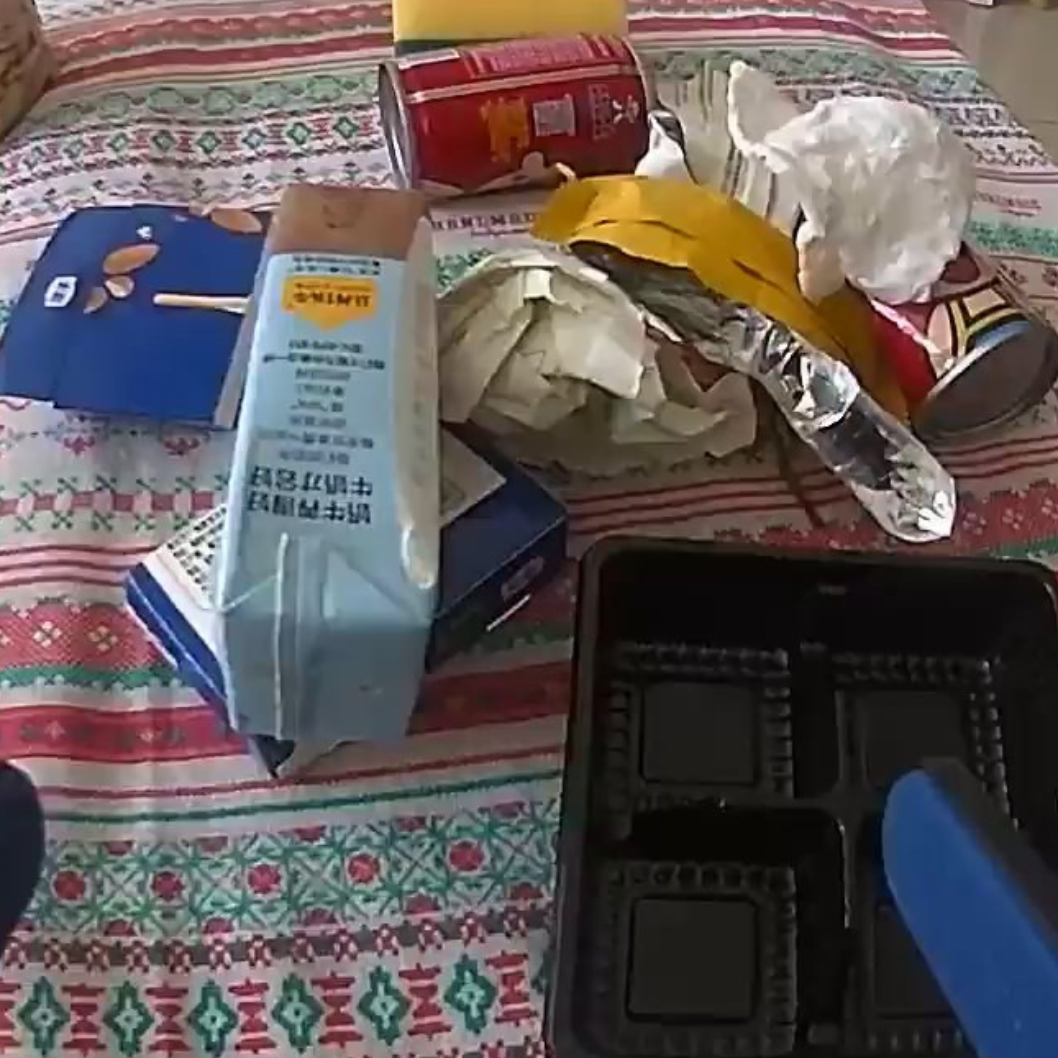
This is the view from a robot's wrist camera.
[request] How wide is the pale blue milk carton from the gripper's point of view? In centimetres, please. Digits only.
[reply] 3.7
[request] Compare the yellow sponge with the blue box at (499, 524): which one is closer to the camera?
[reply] blue box
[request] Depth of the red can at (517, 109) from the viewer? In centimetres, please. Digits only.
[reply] 31.0
